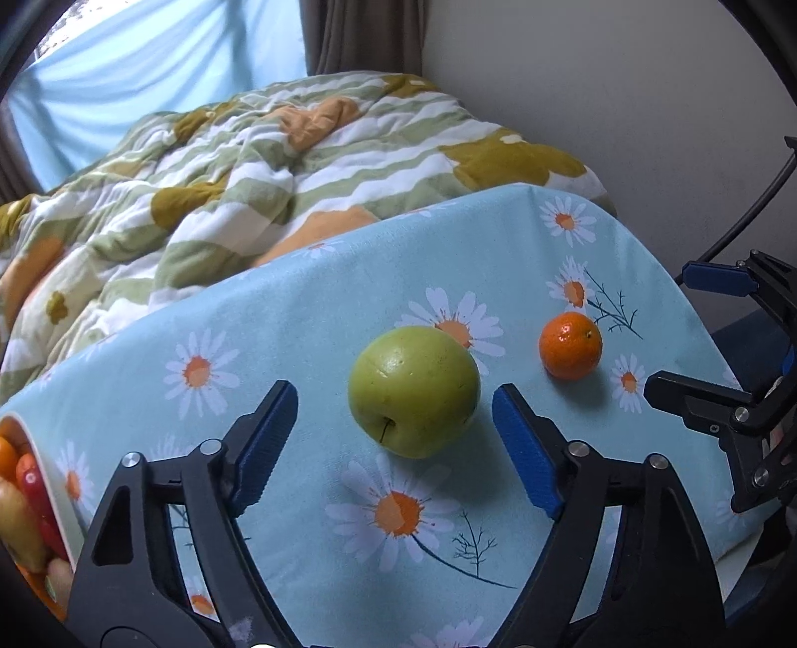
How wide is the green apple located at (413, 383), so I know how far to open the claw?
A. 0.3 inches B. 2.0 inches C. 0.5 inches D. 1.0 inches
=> B
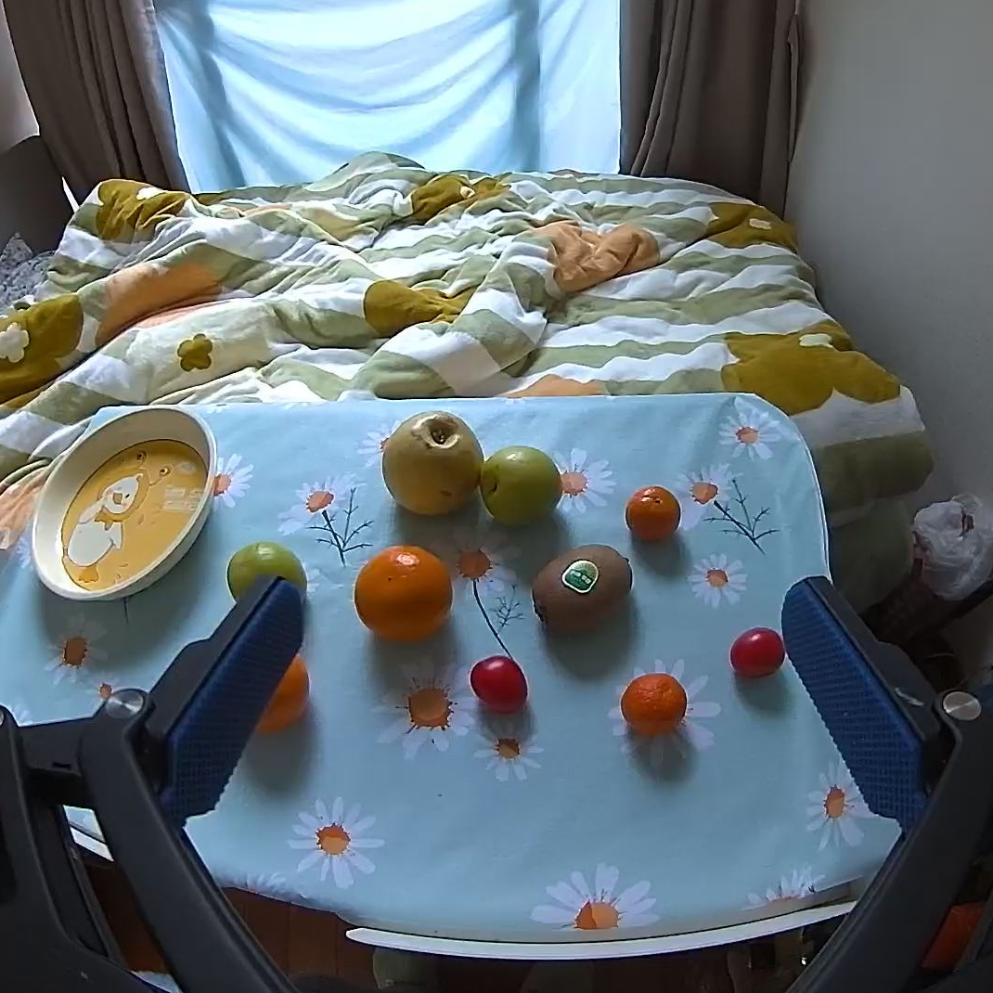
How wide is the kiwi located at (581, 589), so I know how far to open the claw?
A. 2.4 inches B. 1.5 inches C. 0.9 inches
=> A
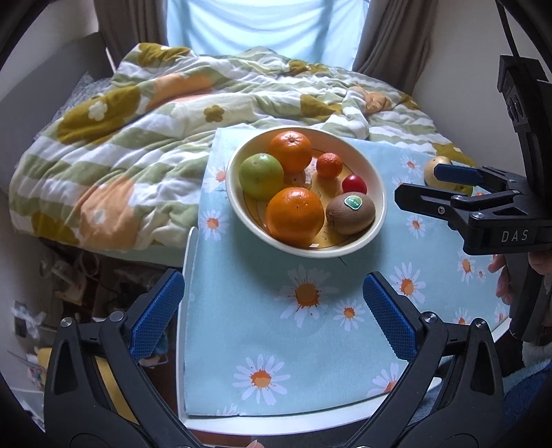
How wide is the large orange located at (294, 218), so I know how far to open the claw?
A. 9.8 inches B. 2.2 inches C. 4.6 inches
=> B
